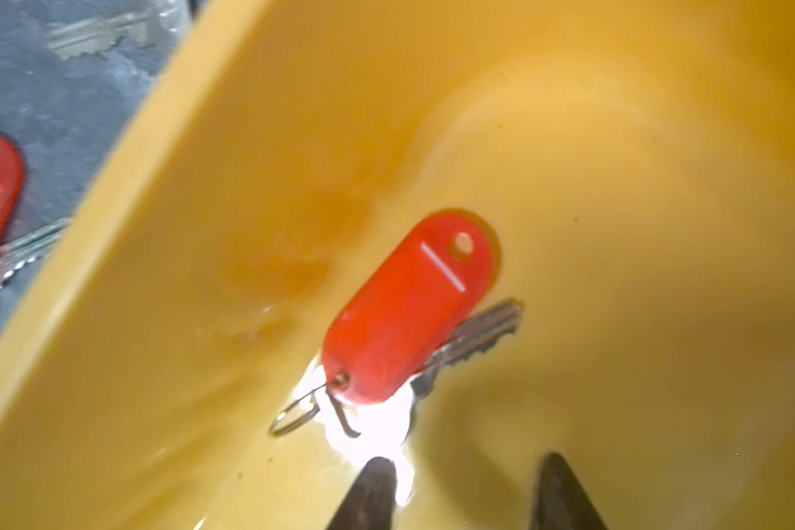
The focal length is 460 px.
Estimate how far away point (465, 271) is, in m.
0.105
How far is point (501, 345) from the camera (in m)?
0.107
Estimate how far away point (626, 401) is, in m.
0.104
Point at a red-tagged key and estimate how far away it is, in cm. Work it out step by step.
Pixel: (430, 282)
Edges: (334, 393), (482, 224)
Apparent size = √((482 - 334)² + (393 - 224)²) = 225 px
Actual size ≈ 5.1 cm
Distance = focal length × actual size / apparent size = 460 × 5.1 / 225 = 10.4 cm
